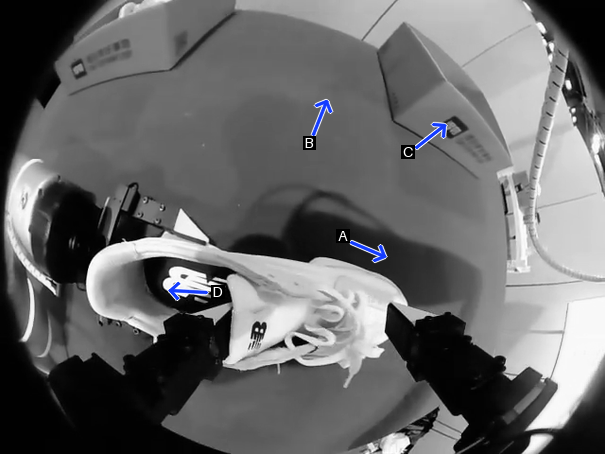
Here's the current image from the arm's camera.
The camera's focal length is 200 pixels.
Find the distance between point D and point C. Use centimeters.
48

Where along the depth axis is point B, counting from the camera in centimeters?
26

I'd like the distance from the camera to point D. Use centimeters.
13

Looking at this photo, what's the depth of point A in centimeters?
26

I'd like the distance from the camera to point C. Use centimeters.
28

